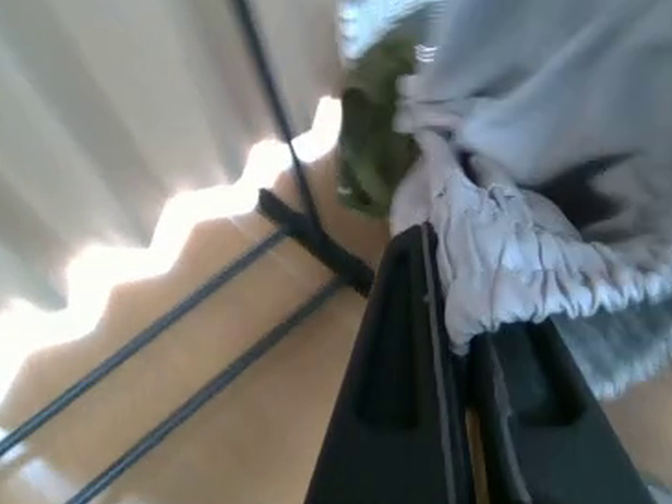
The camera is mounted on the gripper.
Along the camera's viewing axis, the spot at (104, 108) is 1007 mm out.
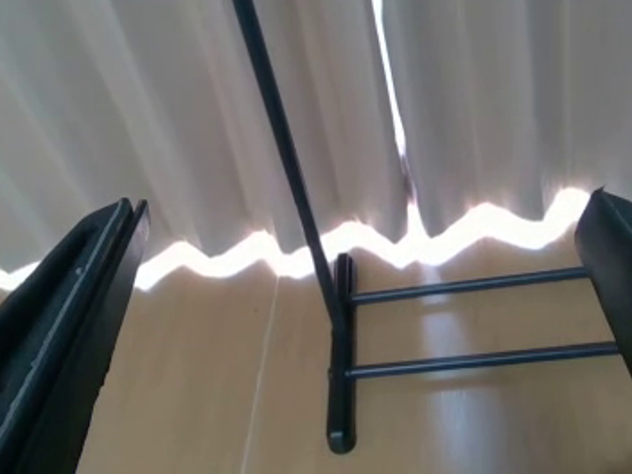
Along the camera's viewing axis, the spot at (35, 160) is 1194 mm out.
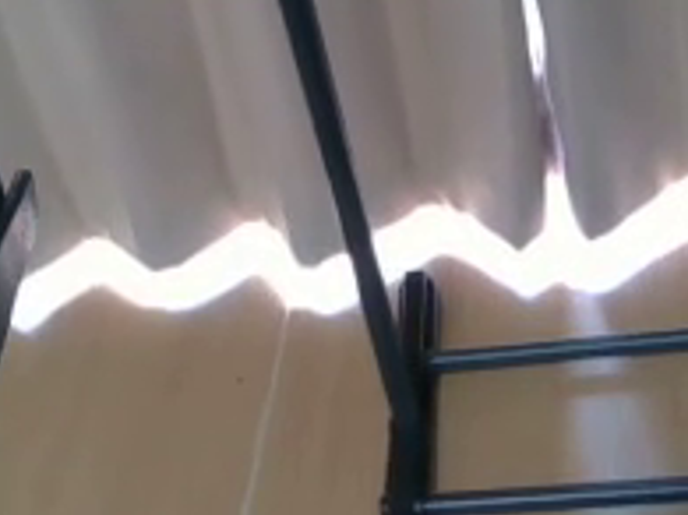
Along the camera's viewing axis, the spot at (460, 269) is 1207 mm out.
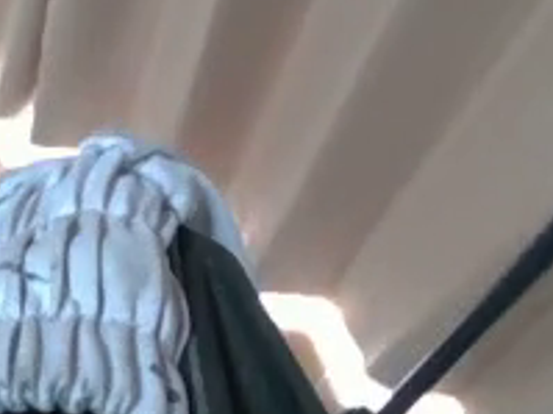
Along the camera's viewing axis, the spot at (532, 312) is 1049 mm out.
